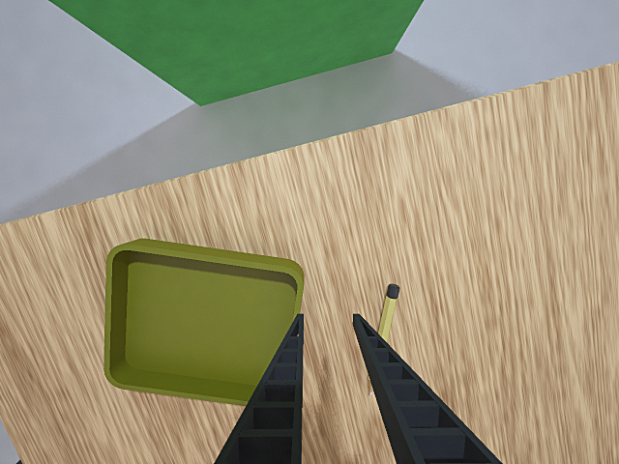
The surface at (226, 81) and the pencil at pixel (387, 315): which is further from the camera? surface at (226, 81)
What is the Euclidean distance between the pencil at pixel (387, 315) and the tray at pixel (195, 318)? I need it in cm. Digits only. 15.3
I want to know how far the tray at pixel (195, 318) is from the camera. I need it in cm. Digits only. 22.5
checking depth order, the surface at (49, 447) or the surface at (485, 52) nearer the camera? surface at (49, 447)
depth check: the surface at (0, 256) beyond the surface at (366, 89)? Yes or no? no
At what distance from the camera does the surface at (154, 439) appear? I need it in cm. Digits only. 24.8
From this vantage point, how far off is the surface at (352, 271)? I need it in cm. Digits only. 22.0
